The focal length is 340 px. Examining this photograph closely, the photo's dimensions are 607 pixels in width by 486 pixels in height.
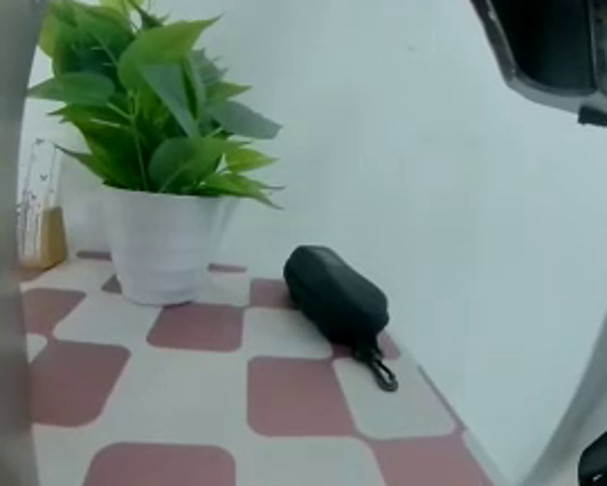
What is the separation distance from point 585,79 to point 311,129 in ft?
1.062

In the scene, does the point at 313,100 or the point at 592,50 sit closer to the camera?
the point at 592,50

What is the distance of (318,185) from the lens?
44.3 cm

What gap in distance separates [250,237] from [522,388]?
66.6 cm

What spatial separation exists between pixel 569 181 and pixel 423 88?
32.2cm

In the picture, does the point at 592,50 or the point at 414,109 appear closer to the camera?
the point at 592,50

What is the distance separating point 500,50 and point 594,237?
0.615 metres

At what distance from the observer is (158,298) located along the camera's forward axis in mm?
299

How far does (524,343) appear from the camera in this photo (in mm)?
577

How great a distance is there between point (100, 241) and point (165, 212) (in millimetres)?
210

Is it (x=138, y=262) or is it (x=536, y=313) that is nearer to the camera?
(x=138, y=262)

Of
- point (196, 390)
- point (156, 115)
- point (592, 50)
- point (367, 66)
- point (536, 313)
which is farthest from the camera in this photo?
point (536, 313)

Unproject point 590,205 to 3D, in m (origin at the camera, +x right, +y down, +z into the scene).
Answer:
(0.531, -0.103, 0.516)

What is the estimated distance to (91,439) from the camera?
0.146 m

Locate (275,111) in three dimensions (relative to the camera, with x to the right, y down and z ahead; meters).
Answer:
(-0.036, -0.155, 0.413)

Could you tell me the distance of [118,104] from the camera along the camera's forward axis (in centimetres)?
24.9

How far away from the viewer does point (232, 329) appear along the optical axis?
0.932 ft

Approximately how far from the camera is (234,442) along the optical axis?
16.0cm

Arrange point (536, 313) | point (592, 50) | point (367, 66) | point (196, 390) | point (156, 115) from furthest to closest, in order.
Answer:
1. point (536, 313)
2. point (367, 66)
3. point (156, 115)
4. point (196, 390)
5. point (592, 50)

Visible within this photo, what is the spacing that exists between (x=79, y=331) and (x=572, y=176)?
2.327 ft

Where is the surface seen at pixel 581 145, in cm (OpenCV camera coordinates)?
(46.4, -20.2, 47.9)

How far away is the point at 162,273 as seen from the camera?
292 mm

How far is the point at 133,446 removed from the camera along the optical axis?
0.147 metres
